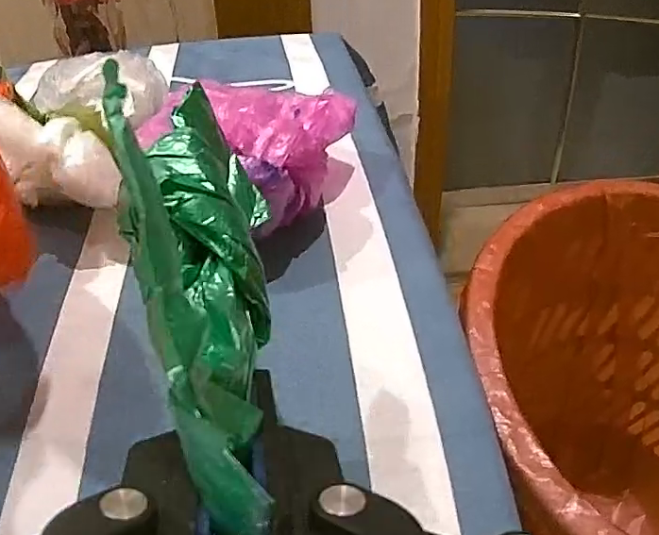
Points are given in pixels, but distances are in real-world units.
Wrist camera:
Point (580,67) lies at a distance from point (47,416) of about 154.5 centimeters.
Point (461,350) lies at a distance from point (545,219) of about 12.9 centimeters.
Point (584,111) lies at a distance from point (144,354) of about 156.0 centimeters.
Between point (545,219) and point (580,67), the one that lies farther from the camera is point (580,67).
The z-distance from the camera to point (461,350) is 24.1 centimeters.
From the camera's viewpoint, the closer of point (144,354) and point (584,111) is point (144,354).
